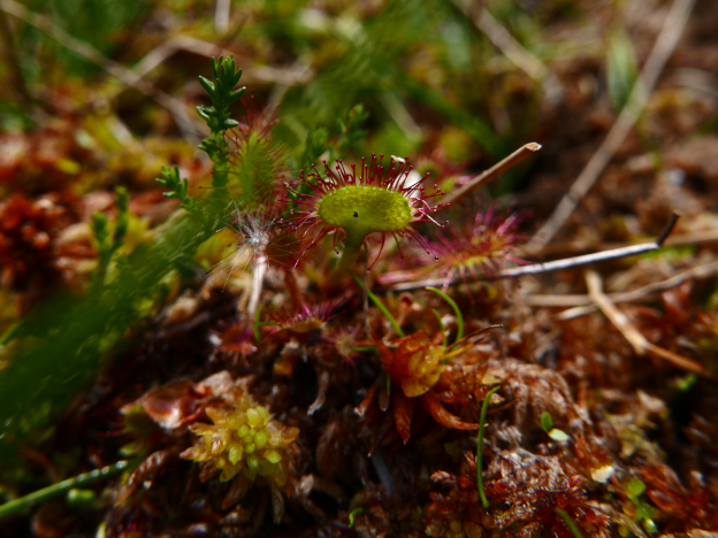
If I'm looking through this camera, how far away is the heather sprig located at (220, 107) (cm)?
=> 4.5 cm
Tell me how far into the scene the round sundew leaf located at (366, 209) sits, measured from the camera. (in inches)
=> 1.9 in
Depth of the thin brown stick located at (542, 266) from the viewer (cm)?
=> 5.7 cm
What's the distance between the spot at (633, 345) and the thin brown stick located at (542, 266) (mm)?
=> 15 mm
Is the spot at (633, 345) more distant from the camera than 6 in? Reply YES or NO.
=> NO
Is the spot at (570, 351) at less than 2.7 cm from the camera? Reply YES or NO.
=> NO
